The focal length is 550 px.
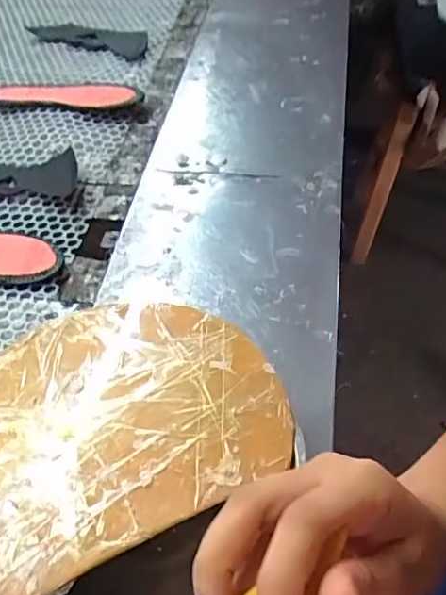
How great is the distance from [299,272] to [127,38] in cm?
64.2

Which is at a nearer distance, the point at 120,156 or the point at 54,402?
the point at 54,402

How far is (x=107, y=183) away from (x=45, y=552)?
0.504 metres

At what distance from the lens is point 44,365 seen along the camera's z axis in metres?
0.412

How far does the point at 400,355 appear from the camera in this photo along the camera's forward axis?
1.367 metres

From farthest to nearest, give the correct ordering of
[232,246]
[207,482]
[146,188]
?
1. [146,188]
2. [232,246]
3. [207,482]

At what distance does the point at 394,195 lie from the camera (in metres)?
1.503

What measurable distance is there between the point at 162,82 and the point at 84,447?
69.2 centimetres

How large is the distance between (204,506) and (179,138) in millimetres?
511

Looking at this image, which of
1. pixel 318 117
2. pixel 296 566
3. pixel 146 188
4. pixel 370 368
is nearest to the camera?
pixel 296 566

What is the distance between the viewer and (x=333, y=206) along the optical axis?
629 mm

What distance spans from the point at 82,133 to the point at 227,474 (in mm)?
591

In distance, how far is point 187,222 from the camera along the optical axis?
62.0 cm

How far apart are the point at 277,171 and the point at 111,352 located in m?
0.353

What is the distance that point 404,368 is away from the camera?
1.350 m

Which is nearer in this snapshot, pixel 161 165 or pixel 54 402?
pixel 54 402

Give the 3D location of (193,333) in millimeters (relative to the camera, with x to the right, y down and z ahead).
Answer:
(-22, 28, 420)

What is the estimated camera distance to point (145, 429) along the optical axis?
0.366 meters

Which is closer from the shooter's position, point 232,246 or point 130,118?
point 232,246

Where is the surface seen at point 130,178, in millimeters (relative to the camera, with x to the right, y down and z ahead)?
(-118, -150, 726)

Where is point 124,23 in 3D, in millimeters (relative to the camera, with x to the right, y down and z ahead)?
(-172, -481, 1033)

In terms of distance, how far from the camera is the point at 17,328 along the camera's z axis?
1.839 ft

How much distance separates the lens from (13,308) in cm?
57.7
